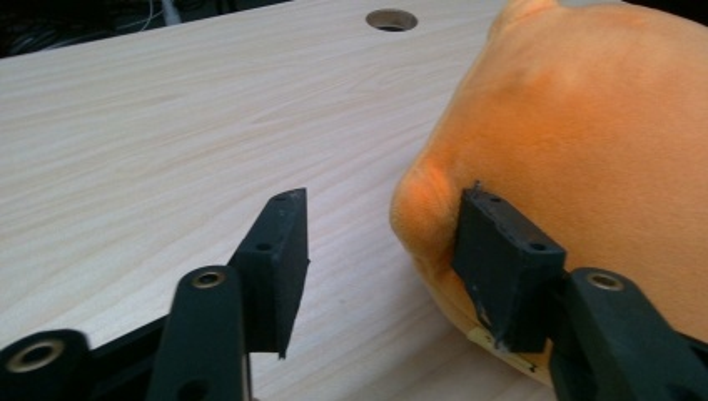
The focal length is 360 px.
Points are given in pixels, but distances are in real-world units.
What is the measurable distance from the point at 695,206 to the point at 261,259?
0.12m

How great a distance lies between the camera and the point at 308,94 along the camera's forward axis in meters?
0.26

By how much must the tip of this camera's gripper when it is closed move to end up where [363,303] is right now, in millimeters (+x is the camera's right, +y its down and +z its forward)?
(-6, 39, 48)

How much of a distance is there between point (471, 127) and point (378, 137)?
4.87 inches

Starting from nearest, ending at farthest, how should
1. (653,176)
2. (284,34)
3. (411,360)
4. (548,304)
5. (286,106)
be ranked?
(548,304)
(653,176)
(411,360)
(286,106)
(284,34)

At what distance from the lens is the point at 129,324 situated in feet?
0.49

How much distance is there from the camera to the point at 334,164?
0.22 m

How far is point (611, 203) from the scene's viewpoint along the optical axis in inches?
4.37

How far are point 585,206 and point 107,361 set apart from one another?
0.12 m

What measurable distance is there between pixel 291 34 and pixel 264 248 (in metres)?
0.29

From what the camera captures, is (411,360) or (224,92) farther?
(224,92)

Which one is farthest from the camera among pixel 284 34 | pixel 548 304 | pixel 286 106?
pixel 284 34

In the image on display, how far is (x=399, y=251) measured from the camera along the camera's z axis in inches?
7.02

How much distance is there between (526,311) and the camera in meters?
0.07

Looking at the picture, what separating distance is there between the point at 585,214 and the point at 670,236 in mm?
27

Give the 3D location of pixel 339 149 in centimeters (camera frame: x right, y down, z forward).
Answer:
(-0.8, -3.1, 22.5)

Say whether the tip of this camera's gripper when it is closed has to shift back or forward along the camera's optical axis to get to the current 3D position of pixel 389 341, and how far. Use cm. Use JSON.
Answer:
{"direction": "forward", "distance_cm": 3.8}

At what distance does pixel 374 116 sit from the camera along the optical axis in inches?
9.74

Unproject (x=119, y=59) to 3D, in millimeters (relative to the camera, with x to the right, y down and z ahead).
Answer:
(-186, -112, 287)

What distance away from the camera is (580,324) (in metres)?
0.06

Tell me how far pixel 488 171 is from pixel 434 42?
25.3 cm

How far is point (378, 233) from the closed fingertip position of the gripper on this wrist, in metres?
0.07

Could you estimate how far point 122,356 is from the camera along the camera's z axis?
0.208 feet

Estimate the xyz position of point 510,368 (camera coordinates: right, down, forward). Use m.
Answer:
(0.063, 0.068, 0.144)

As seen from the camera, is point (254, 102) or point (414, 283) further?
point (254, 102)

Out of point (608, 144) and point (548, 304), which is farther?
point (608, 144)

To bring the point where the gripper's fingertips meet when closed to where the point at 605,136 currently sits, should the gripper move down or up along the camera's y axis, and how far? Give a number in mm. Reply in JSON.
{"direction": "up", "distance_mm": 27}
